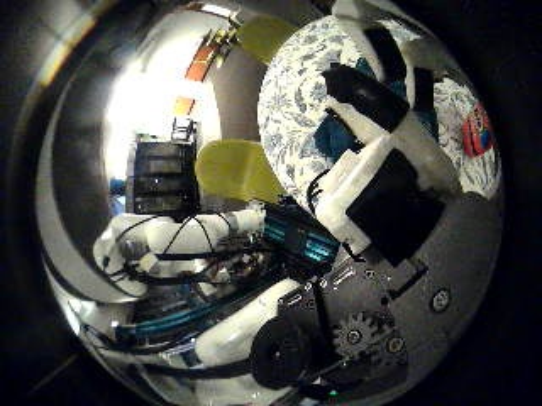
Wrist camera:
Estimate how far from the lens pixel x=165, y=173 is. 2.75 m.
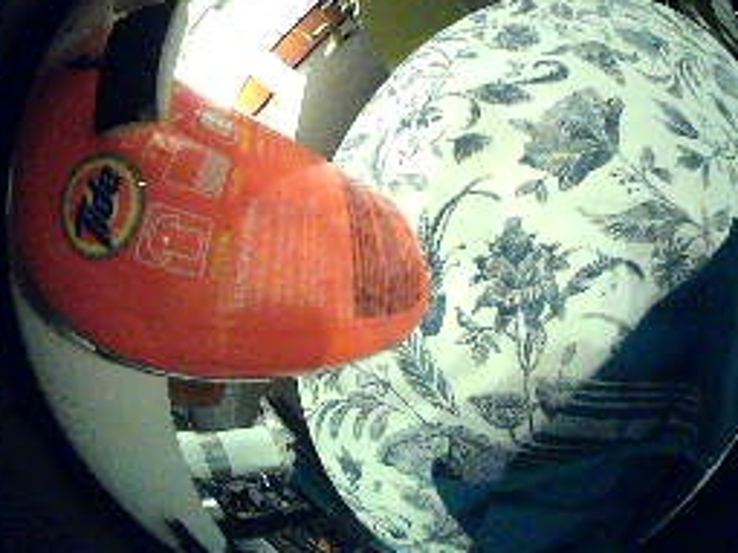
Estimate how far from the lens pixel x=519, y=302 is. 0.13 m.
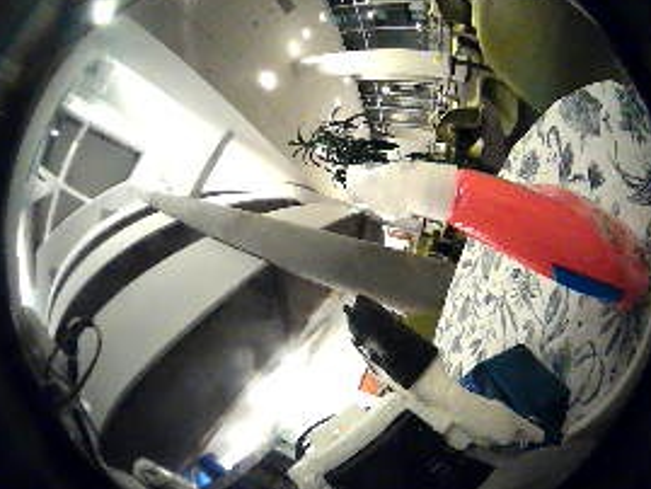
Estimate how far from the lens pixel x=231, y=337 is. 1.89 m.
